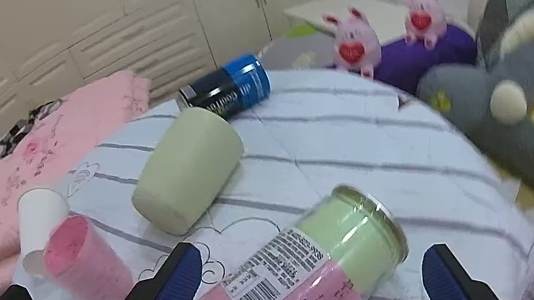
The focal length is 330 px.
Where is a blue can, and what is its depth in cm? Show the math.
Location: (229, 86)
Endpoints: (212, 71), (236, 115)
Span in the image = √((236 - 212)² + (115 - 71)²) = 50 px
Physical span ≈ 6.2 cm
Distance = focal length · physical span / span in the image = 330 · 6.2 / 50 = 40.9 cm
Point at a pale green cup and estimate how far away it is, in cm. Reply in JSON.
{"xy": [188, 169], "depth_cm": 26.6}
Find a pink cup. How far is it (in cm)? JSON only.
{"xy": [83, 272], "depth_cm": 19.4}
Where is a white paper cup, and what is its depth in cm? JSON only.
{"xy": [41, 223], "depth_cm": 25.3}
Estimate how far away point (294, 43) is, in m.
1.231
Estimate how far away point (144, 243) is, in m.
0.277
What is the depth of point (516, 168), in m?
0.617
